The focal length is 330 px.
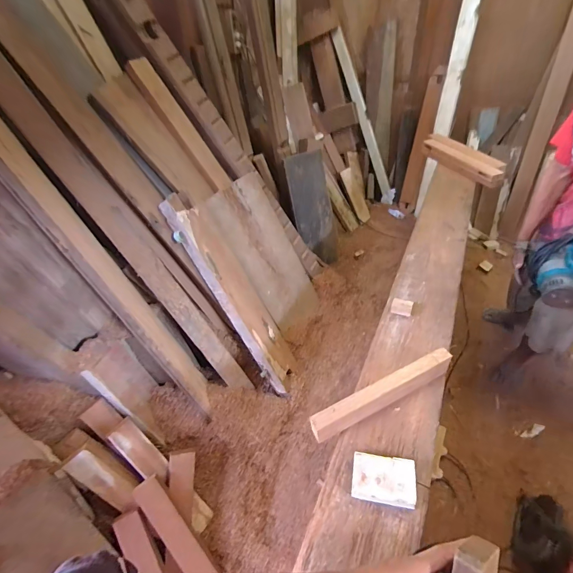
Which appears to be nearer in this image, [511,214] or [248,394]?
[248,394]

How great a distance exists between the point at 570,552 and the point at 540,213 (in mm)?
1051

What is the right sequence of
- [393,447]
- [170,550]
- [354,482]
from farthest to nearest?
[170,550]
[393,447]
[354,482]

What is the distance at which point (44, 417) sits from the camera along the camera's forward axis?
93.4 centimetres

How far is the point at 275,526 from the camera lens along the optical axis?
1065 millimetres

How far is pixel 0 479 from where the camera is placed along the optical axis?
0.824 metres

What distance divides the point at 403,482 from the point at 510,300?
125.2 cm

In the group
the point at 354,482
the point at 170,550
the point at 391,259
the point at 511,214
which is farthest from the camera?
the point at 511,214

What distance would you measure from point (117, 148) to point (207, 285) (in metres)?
0.476

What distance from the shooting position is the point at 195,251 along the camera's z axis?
3.495 feet

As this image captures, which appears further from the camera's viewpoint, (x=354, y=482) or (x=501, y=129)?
(x=501, y=129)

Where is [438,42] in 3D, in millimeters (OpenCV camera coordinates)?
(965, -1539, 1980)

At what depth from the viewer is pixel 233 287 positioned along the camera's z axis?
1.160 metres

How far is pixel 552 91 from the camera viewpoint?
186.9 centimetres

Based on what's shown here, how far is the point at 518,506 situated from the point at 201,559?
1070mm

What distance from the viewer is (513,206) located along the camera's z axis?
219.0 centimetres

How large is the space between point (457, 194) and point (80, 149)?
1.411m

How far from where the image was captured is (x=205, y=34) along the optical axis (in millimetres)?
1392

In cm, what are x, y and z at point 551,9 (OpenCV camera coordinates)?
(149.1, -155.5, 171.8)

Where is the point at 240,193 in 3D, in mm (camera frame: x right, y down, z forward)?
(-165, -351, 1236)

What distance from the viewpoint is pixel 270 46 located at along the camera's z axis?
1510 millimetres

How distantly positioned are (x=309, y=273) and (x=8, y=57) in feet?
3.818

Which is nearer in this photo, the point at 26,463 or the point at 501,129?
the point at 26,463
